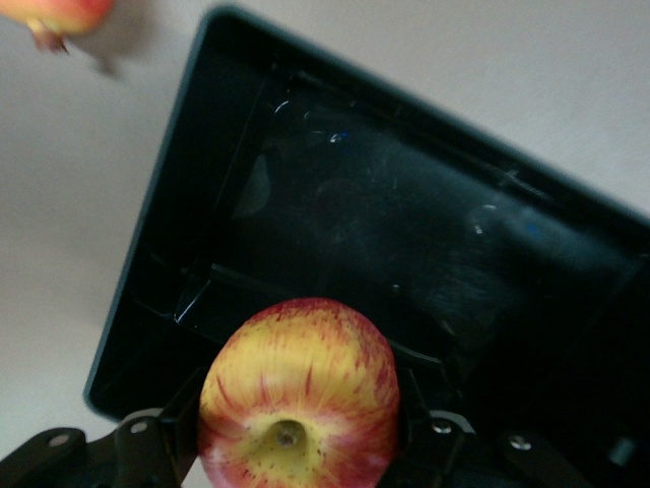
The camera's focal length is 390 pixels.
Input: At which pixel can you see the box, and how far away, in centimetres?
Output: x=406, y=224, 30.7 cm
